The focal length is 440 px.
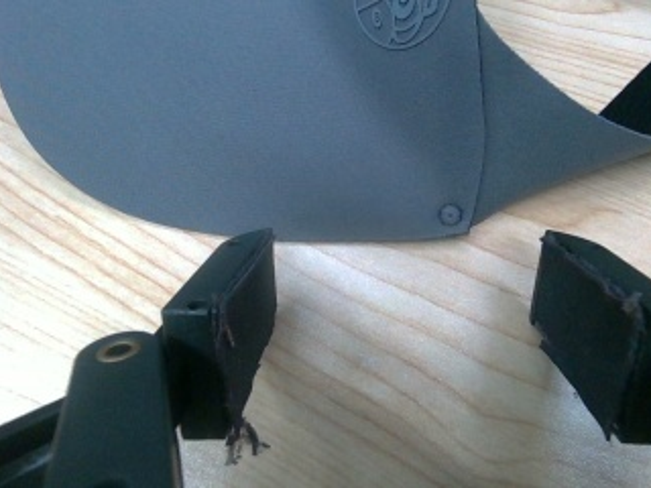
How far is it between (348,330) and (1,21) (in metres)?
0.122

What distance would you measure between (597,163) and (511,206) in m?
0.024

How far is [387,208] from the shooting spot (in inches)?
4.42

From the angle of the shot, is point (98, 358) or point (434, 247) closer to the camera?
point (98, 358)

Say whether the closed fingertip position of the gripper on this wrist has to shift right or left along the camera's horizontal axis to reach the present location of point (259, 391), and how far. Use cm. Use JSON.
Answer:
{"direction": "left", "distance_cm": 3.3}

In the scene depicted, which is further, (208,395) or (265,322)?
(265,322)

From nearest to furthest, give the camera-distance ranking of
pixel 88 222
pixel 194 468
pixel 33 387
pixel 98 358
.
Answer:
pixel 98 358
pixel 194 468
pixel 33 387
pixel 88 222

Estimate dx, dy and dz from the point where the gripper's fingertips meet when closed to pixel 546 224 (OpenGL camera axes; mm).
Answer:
(42, 12, -5)

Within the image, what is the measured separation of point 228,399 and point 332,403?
0.035 metres

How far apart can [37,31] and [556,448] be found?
16.2 cm

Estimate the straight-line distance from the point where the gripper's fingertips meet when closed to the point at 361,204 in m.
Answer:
0.019

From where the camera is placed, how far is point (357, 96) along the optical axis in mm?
106

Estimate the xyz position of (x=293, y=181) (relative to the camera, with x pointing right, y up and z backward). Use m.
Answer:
(-0.008, 0.016, -0.115)

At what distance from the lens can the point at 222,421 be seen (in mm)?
71

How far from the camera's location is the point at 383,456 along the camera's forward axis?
0.093 meters

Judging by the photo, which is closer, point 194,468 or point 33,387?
point 194,468

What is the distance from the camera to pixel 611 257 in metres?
0.076

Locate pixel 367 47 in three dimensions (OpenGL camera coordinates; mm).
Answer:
(10, 45, -101)

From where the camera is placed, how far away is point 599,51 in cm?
14.8

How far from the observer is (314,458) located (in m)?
0.095

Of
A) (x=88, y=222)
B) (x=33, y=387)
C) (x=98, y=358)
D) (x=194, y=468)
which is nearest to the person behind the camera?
(x=98, y=358)

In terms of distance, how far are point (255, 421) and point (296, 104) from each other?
75mm

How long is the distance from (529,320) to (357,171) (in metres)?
0.056

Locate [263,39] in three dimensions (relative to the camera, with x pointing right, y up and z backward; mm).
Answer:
(-15, 50, -108)

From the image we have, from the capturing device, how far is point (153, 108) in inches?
4.69

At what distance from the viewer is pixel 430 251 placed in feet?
0.380

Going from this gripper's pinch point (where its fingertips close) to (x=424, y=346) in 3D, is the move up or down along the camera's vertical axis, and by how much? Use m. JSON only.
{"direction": "down", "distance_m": 0.018}
